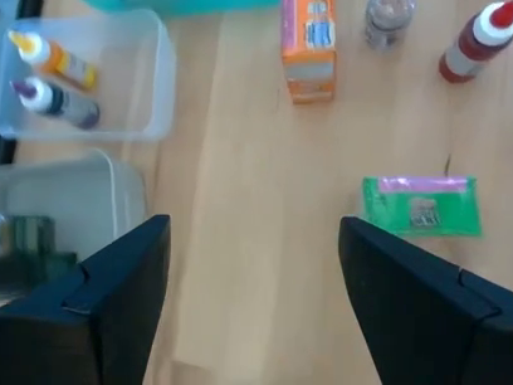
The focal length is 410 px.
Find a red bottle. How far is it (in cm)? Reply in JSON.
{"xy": [490, 30], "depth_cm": 29.3}
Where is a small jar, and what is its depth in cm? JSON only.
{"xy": [392, 5], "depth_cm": 35.0}
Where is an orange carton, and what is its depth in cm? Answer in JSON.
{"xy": [308, 19], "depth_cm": 29.8}
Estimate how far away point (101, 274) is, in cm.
7.0
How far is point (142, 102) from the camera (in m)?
0.463
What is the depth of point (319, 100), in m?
0.404
